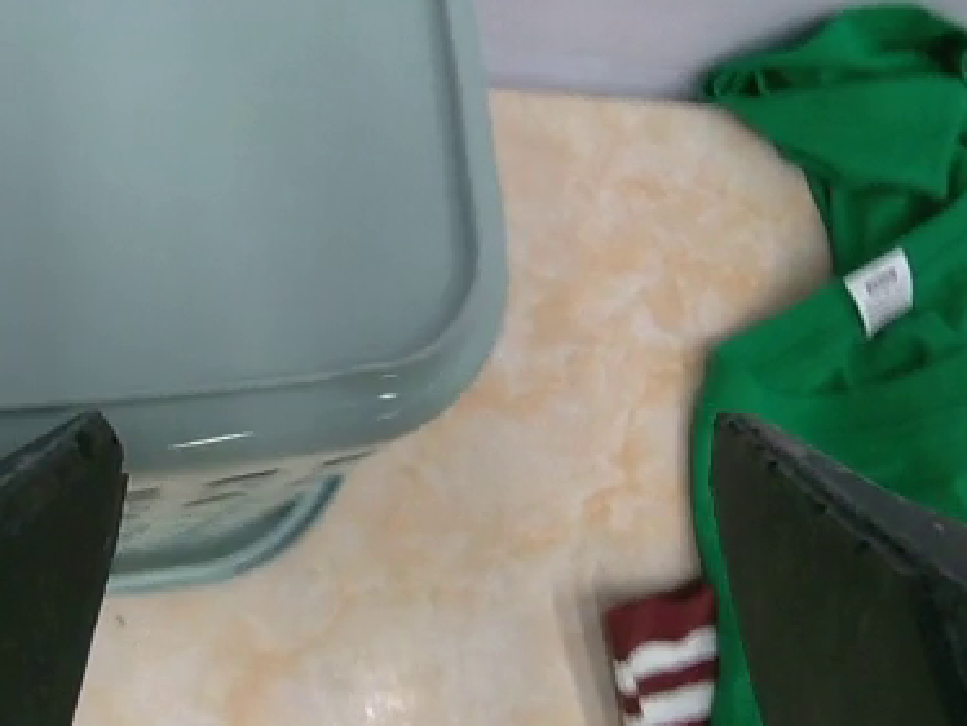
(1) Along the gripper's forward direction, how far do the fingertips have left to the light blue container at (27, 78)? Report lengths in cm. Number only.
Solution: 5.0
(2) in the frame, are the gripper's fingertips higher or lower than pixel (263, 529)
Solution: higher
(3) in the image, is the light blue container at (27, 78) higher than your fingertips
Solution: yes
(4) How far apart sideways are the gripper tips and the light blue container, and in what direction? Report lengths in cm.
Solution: left 6.3
